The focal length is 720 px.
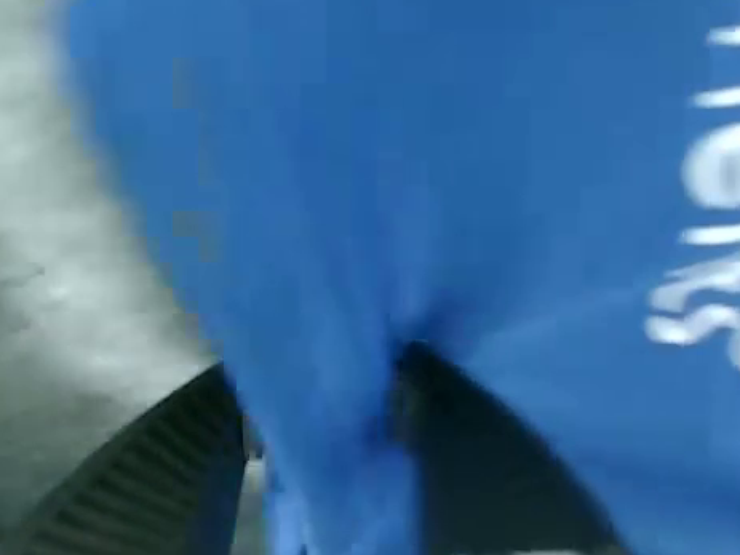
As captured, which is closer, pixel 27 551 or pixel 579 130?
pixel 27 551

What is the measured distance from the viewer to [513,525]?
0.293ft

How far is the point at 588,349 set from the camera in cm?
12.3

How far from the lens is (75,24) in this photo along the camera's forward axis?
3.07 inches

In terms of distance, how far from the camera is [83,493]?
91 millimetres

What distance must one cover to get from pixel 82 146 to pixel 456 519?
0.213ft

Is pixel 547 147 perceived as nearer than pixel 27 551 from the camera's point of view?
No

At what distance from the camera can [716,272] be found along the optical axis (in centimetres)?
11.9

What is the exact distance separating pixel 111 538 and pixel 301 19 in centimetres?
6.6

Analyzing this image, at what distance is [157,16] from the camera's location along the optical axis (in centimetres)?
8.0

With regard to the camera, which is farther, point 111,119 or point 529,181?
point 529,181

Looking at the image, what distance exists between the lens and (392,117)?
9.8 centimetres

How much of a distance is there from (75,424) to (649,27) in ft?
0.330

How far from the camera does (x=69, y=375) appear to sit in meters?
0.106

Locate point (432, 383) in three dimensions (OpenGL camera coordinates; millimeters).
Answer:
(10, -17, -117)

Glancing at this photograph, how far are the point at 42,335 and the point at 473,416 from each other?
0.210 feet

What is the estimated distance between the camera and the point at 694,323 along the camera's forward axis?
0.125 meters

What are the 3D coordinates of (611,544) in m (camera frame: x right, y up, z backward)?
(0.027, -0.030, -0.086)

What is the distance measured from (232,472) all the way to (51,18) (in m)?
0.068

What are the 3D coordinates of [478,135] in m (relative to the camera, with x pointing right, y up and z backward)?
(0.015, 0.020, -0.102)
